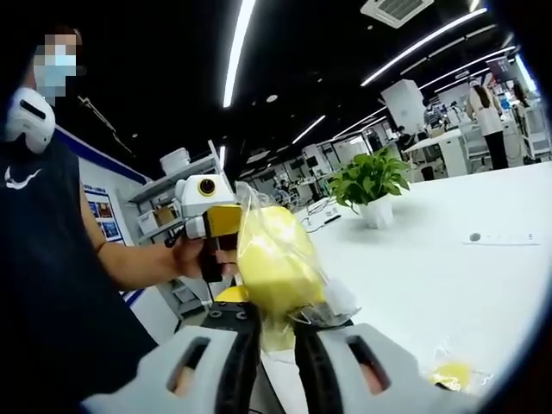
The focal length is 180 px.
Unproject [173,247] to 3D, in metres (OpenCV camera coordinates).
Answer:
(-0.169, 0.072, 0.257)

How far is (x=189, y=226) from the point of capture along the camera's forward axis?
0.18 metres

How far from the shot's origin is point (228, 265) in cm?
24.7

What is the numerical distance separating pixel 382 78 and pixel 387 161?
5.04 metres

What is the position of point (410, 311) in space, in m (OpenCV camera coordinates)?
(0.278, 0.224, 0.249)

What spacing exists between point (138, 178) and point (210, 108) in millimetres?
1912

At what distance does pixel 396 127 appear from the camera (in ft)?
14.00

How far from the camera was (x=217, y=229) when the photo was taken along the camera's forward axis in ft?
0.52

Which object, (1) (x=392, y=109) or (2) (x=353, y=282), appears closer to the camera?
(2) (x=353, y=282)

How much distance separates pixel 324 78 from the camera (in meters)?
3.02

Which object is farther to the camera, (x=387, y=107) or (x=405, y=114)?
(x=387, y=107)

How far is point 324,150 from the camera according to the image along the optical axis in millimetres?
5177

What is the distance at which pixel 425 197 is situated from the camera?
674mm

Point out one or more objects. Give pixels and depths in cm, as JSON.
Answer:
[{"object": "bagged yellow silicone block", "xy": [274, 264], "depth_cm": 8.0}]

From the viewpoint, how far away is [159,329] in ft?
4.68

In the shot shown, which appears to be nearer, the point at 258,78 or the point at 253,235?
the point at 253,235

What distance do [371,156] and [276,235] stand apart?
678 mm

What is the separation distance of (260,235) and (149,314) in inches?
94.32
